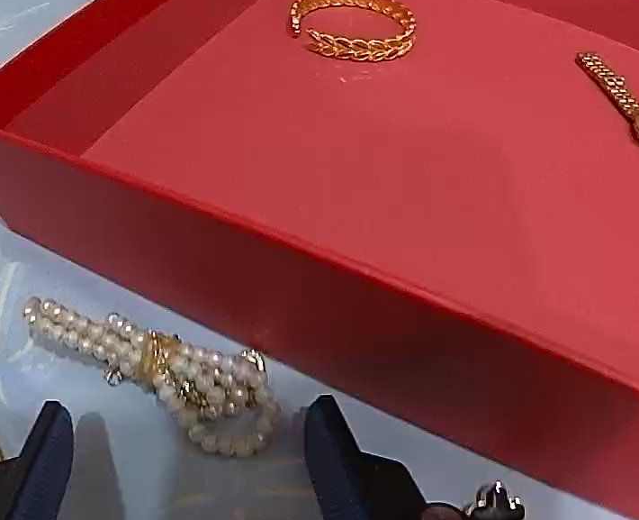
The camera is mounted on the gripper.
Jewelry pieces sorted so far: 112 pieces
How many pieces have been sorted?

So far, 112 pieces have been sorted.

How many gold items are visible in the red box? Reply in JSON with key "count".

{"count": 2}

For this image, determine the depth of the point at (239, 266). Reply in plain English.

About 112 millimetres from the camera.

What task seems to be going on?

The gripper seems to be sorting jewelry, perhaps placing pieces into the red box.

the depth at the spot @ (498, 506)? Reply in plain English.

Depth: 115 millimetres.

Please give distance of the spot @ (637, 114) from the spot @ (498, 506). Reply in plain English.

Around 173 millimetres.

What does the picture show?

A red box with gold jewelry in it stands on a pale, shiny surface, with a beaded pearl-like piece beside it and two dark gripper fingers at the bottom edge.

